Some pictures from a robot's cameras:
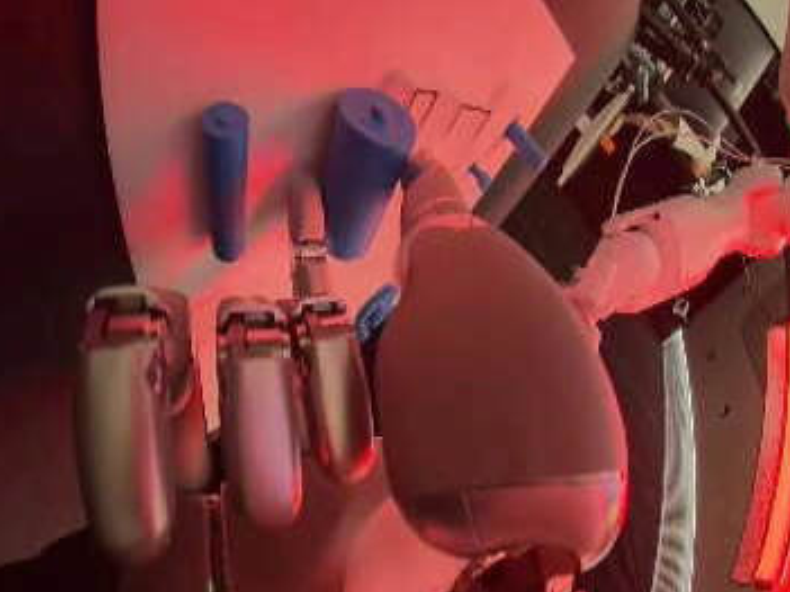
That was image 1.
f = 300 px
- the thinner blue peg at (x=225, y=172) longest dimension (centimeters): 5.0
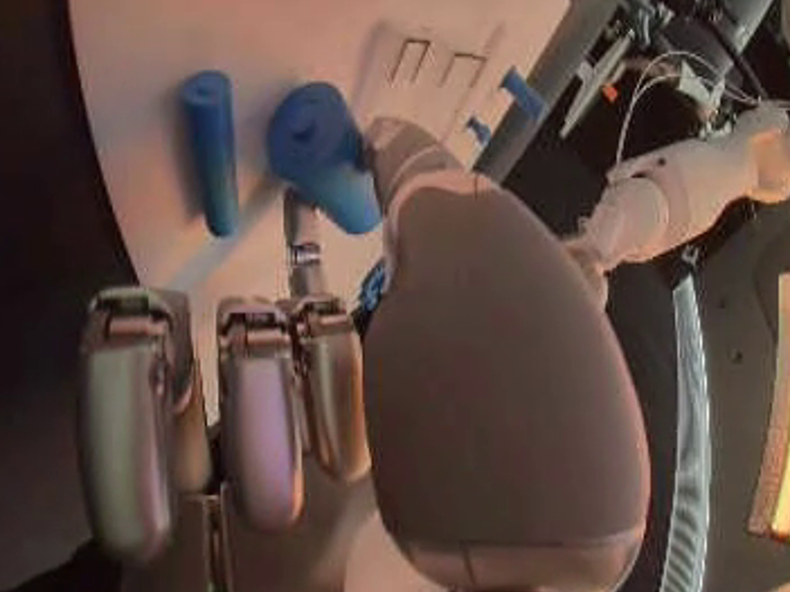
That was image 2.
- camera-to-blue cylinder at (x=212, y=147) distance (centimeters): 7.9
